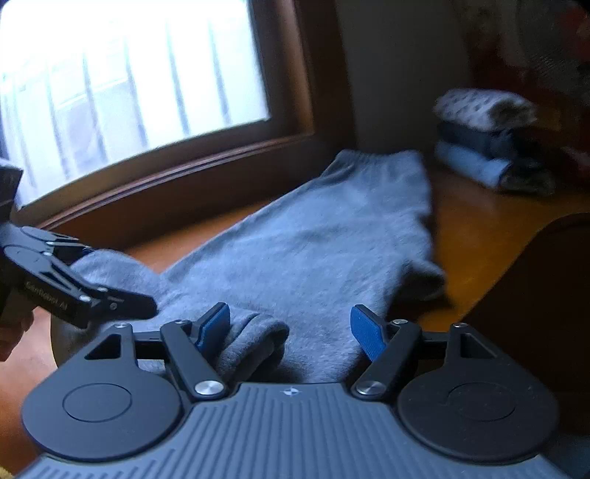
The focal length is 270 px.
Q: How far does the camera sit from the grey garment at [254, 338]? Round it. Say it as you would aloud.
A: eleven centimetres
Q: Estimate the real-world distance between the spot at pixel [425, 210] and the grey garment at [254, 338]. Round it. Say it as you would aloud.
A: twenty-five centimetres
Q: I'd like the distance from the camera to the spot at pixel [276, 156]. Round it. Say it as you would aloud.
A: forty-two centimetres
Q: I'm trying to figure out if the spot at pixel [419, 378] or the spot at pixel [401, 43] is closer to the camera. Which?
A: the spot at pixel [419, 378]
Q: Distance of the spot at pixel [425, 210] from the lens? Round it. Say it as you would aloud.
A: twenty-eight centimetres
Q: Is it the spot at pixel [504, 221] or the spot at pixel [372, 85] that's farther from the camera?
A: the spot at pixel [372, 85]
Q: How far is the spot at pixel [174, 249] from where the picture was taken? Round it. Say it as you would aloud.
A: thirty-two centimetres
